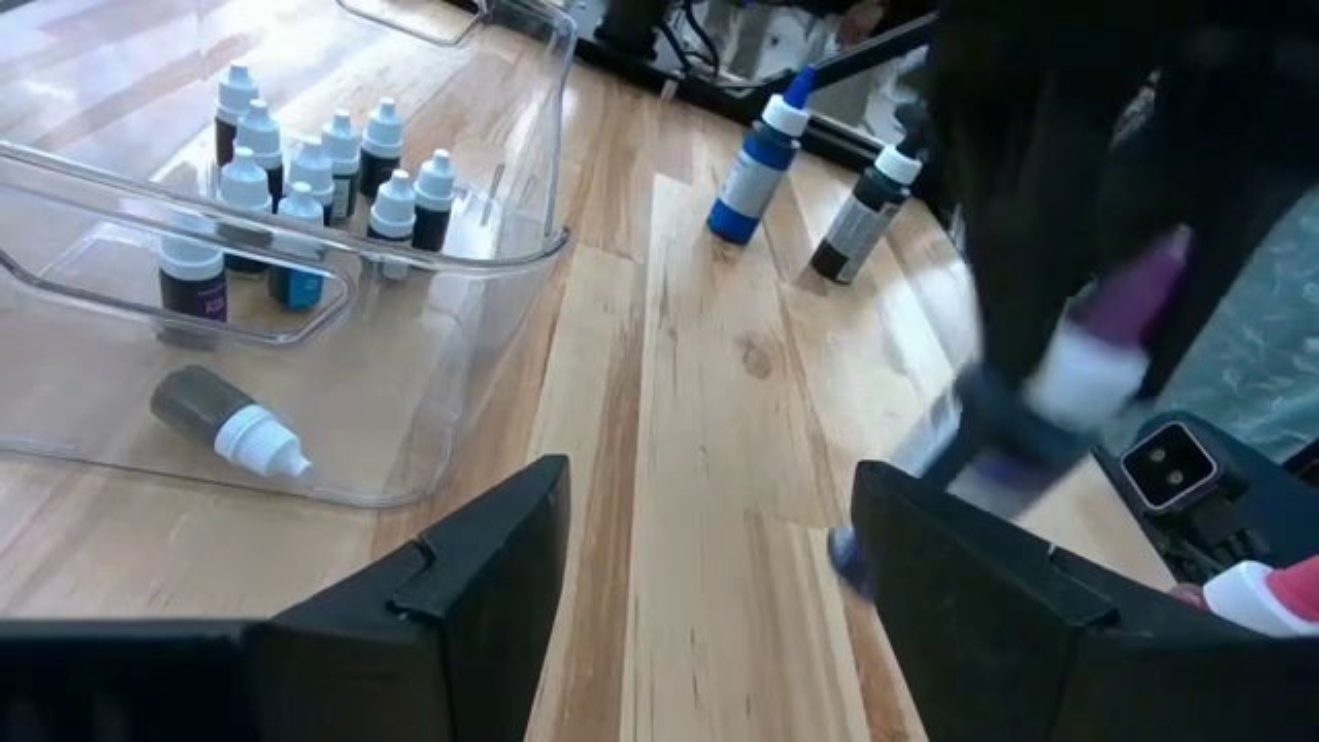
(1) If someone accidentally deleted half the image and the white cap located at (258,444) vanished, which half went, right or left?
Solution: Left
(2) Would the small white-capped dark dropper bottle located at (433,186) get closer to the centre if the camera's view shifted left?
Solution: Yes
(3) If someone denied that the small white-capped dark dropper bottle located at (433,186) is nearer the camera than the white cap located at (258,444), would they be right or wrong?
Solution: Right
(4) To get the white cap located at (258,444) sharp after focusing on the small white-capped dark dropper bottle located at (433,186), would the focus have to move farther out?
Solution: No
(5) Would turning the camera left reduce the error in centring the small white-capped dark dropper bottle located at (433,186)?
Solution: Yes
(6) If the image is revealed gradually from the bottom up, which of the white cap located at (258,444) or the small white-capped dark dropper bottle located at (433,186) appears first?
Solution: The white cap
